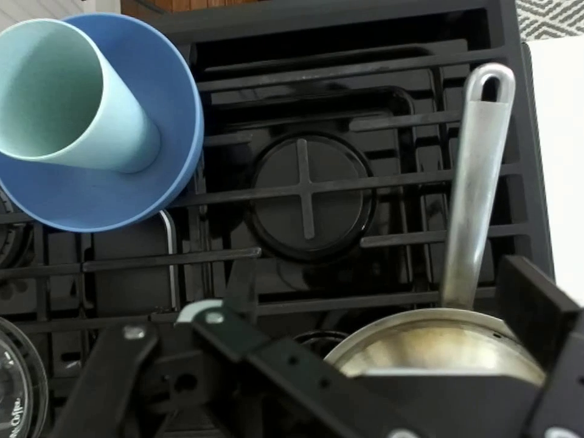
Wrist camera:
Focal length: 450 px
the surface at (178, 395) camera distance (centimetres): 11
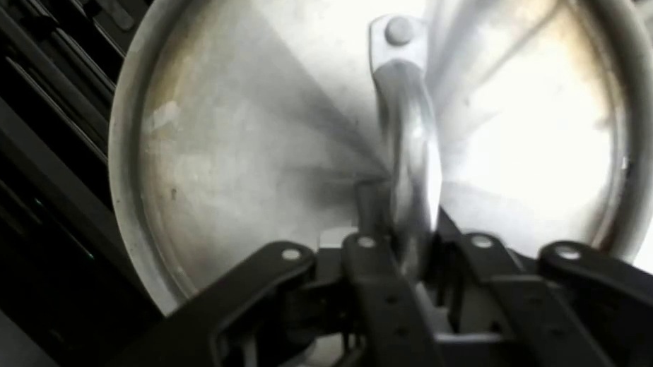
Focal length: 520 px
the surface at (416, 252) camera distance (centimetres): 15
